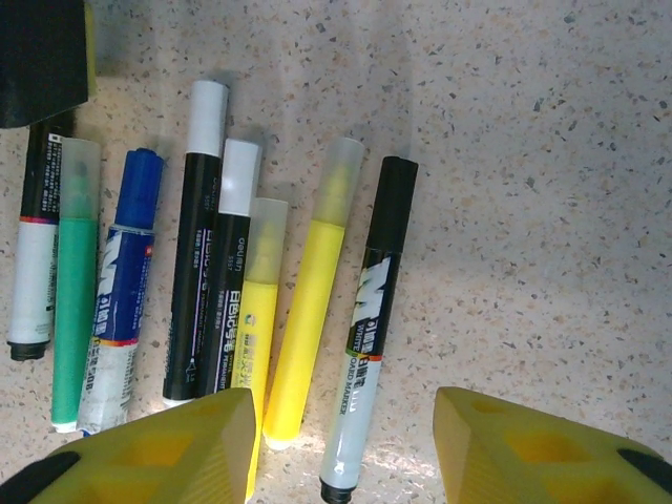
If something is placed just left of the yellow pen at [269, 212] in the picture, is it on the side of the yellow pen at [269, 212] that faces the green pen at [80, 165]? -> yes
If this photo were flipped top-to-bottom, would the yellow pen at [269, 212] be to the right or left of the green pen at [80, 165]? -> right
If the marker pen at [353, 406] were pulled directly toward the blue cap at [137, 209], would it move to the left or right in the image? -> left
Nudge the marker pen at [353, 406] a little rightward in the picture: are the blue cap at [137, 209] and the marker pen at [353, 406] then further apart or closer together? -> further apart
